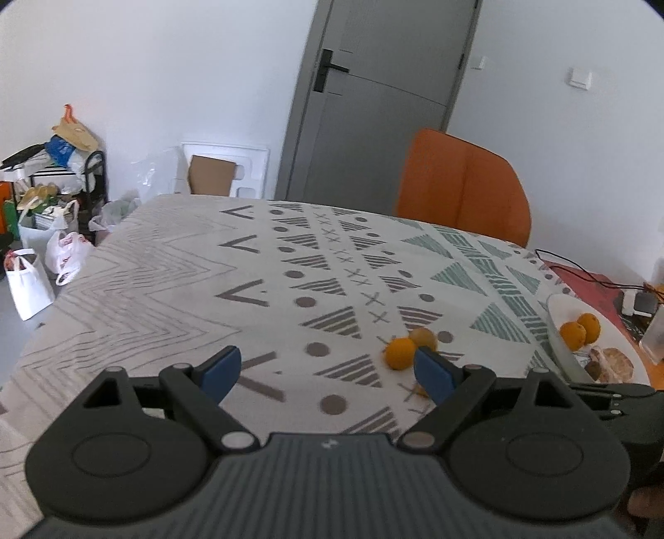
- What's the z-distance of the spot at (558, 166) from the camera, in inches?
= 34.4
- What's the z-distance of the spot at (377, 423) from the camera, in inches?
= 7.2
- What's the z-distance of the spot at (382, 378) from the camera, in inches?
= 8.5
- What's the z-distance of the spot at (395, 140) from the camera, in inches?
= 62.1
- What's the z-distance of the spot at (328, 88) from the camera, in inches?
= 53.1
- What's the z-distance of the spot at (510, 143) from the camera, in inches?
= 43.9
